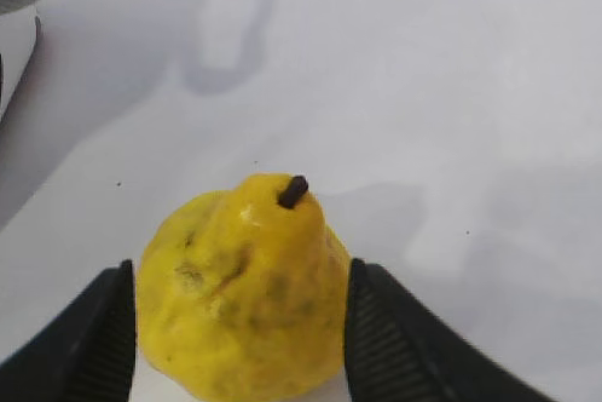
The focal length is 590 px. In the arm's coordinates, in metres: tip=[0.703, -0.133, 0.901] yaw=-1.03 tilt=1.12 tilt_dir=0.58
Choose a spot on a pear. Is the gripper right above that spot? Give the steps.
Pear: pixel (243, 291)
Spot straight below the gripper: (249, 392)
Offset right in the picture ~ 0.000 m
Offset up in the picture ~ 0.017 m
Picture right, in the arm's axes = (cos(yaw), sin(yaw)) = (cos(-1.03), sin(-1.03)) = (0.515, -0.857)
Picture up, in the arm's axes = (-sin(yaw), cos(yaw)) = (0.857, 0.515)
Move = offset right * picture right + offset up * picture up = 0.000 * (0.515, -0.857) + 0.017 * (0.857, 0.515) = (0.015, 0.009) m
Goal = tip + move = (0.703, -0.133) + (0.015, 0.009) = (0.718, -0.124) m
Distance to move = sqrt(0.015**2 + 0.009**2) = 0.017 m
Lined up (within 0.02 m)? 0.017 < 0.02, so yes
